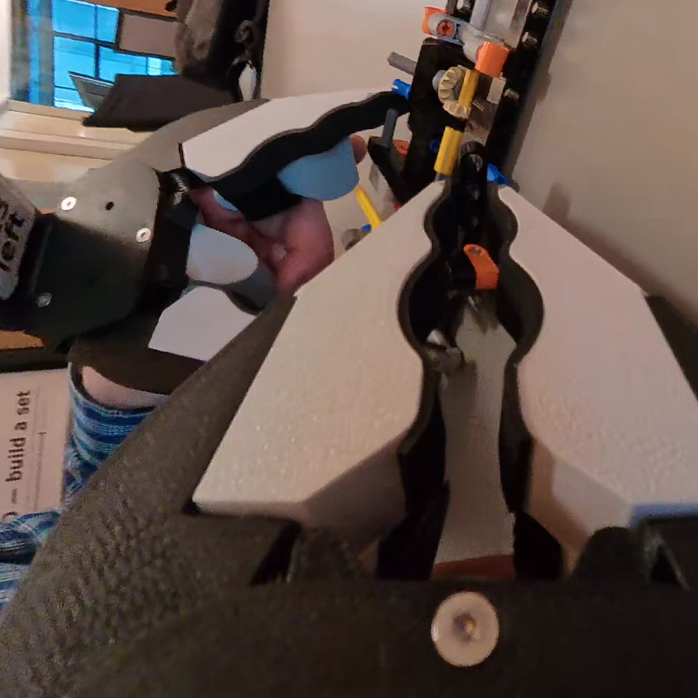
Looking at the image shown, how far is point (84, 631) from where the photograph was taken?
65 millimetres

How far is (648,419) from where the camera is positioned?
69mm

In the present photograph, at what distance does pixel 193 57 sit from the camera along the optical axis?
808 millimetres

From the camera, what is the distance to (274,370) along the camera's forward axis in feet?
0.28

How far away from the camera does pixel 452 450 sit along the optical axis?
0.658ft

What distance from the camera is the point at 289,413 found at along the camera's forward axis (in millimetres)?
80

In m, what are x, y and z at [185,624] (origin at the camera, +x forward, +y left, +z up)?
(0.060, 0.013, -0.023)

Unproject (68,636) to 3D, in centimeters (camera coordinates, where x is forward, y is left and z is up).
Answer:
(6.5, 2.4, -2.5)

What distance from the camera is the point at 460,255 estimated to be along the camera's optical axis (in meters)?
0.15

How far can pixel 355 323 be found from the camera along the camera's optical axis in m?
0.09

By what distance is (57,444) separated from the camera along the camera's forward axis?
0.67m
